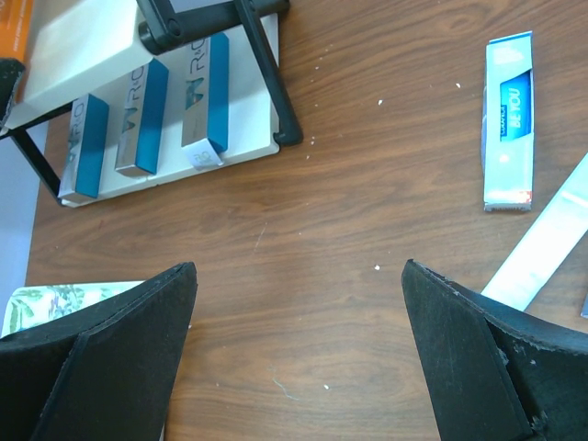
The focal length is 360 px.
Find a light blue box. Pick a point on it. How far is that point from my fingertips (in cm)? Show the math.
Where the fingertips would meet: pixel (297, 269), depth ≈ 14.9 cm
Light blue box: pixel (88, 123), depth ≈ 61.4 cm
Ahead = object depth − fingertip depth = 61.4 − 14.9 = 46.5 cm
Right of the fingertips ≈ -36.3 cm
Down from the fingertips ≈ -19.4 cm
Straight-line distance = √(ahead² + right² + down²) = √(46.5² + (-36.3)² + (-19.4)²) = 62.1 cm
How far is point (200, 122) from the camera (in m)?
0.47
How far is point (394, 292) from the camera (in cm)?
37.4
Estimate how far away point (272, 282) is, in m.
0.45
